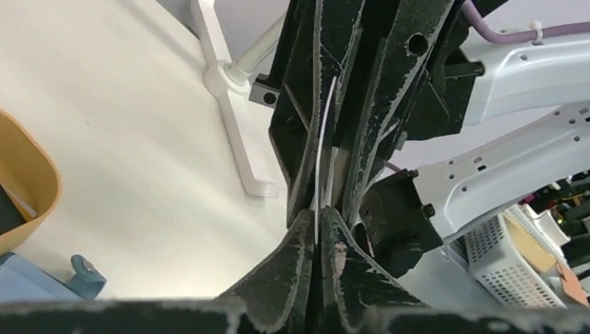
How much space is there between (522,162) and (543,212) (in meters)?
1.07

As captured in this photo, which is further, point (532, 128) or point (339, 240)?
point (532, 128)

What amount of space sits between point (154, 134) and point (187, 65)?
0.498ft

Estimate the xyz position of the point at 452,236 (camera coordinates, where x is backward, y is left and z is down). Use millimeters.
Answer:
(-455, -161, 71)

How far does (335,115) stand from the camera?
0.16 m

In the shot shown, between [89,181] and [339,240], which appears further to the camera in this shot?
[89,181]

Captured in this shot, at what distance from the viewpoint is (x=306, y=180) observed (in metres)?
0.15

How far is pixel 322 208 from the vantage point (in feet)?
0.47

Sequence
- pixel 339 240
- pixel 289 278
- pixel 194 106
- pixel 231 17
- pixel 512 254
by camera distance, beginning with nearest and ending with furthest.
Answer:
pixel 289 278
pixel 339 240
pixel 194 106
pixel 231 17
pixel 512 254

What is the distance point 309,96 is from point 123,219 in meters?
0.25

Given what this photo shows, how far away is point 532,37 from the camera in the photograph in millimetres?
327

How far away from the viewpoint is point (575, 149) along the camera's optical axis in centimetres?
39.3

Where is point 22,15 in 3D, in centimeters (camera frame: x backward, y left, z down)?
(-44.1, 25.6, -14.3)

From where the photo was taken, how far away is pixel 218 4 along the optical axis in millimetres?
699

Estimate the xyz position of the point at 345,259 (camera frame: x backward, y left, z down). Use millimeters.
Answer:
(-97, -11, 20)

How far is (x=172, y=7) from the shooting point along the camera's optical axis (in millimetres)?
706

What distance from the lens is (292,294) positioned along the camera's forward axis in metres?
0.08

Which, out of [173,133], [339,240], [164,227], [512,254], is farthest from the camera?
[512,254]

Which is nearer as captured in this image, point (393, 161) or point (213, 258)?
point (213, 258)

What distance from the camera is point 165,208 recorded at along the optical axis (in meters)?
0.42

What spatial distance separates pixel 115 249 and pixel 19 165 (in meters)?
0.09

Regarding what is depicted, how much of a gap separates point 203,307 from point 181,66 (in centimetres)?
57.9

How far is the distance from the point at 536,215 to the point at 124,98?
1294mm
